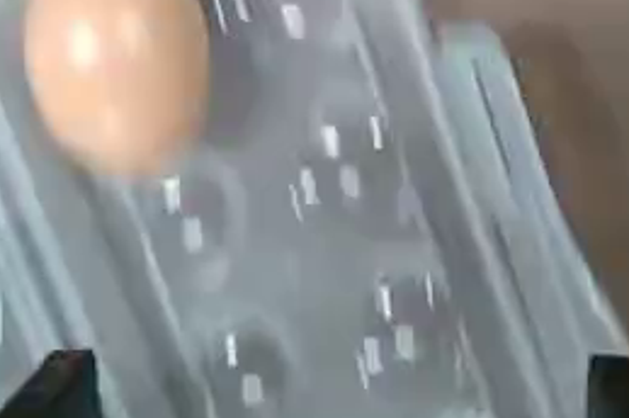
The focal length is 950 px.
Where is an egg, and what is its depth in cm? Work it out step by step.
Position in the image: (115, 52)
Edge pixels: (26, 59), (208, 46)
Span in pixels = √((208 − 26)² + (59 − 46)²) = 182 px
Real span ≈ 4.3 cm
Depth = focal length × real span / span in pixels = 950 × 4.3 / 182 = 22.4 cm
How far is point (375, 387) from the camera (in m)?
0.253
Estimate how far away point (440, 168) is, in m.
0.239
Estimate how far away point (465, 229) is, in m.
0.240
